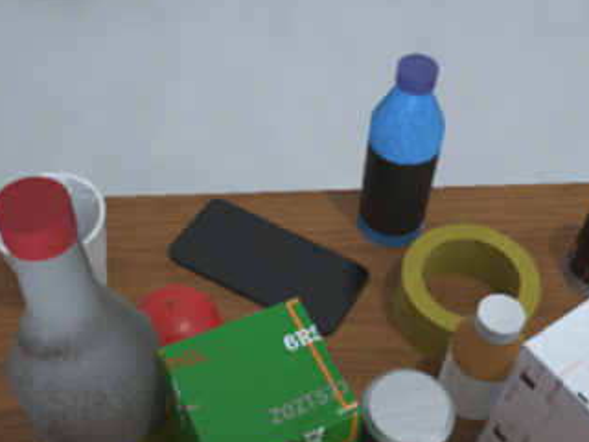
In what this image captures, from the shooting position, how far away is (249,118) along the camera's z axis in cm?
167.3

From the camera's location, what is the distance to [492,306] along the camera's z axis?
520 millimetres

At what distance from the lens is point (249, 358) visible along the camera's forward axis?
0.391 metres

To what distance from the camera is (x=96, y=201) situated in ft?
2.016

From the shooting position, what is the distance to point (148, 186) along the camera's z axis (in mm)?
1546

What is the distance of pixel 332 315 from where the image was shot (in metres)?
0.639

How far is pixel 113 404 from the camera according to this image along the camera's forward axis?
15.13 inches

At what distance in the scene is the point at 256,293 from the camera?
25.65 inches

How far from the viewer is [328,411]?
1.226 ft
